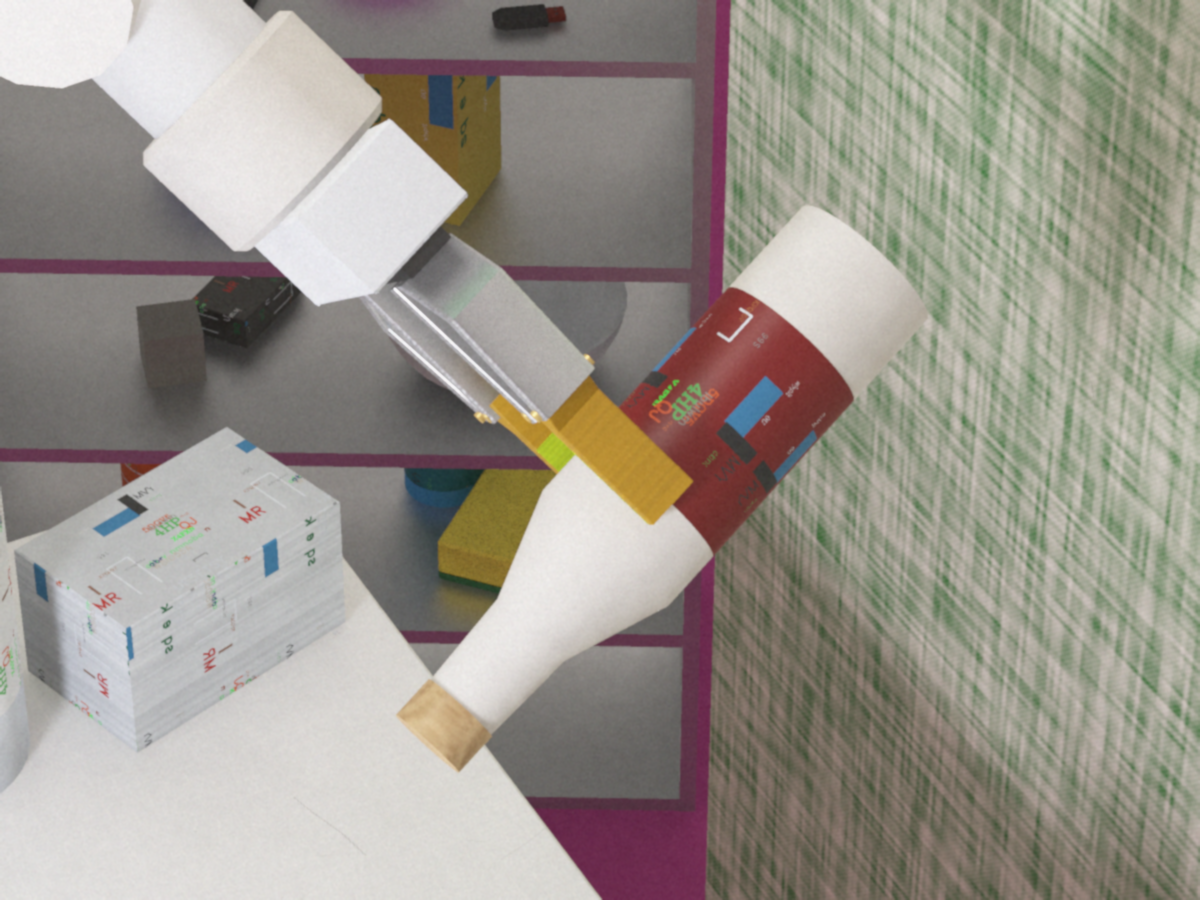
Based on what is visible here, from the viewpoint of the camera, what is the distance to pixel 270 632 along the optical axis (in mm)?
1713

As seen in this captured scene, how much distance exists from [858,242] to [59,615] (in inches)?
18.54

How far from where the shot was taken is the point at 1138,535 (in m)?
1.644

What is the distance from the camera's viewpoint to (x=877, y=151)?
1.751 meters

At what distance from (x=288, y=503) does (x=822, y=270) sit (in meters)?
0.411

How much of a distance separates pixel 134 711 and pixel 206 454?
0.129 m

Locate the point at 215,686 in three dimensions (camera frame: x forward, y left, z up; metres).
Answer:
(1.701, 0.167, -0.103)

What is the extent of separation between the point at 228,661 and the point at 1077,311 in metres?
0.397

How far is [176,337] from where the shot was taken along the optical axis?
8.894ft

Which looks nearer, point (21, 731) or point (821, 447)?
point (21, 731)

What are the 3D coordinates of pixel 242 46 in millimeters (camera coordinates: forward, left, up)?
(1321, 121, 136)

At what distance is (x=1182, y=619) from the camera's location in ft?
5.355

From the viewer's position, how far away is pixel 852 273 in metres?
1.362

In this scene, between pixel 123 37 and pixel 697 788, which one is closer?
pixel 123 37

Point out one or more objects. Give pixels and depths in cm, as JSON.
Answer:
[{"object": "bottle", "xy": [711, 428], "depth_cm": 135.2}]

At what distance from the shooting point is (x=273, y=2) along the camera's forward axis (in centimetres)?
252.7

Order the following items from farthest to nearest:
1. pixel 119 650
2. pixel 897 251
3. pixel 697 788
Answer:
1. pixel 697 788
2. pixel 897 251
3. pixel 119 650

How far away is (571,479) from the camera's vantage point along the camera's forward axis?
1.359 meters
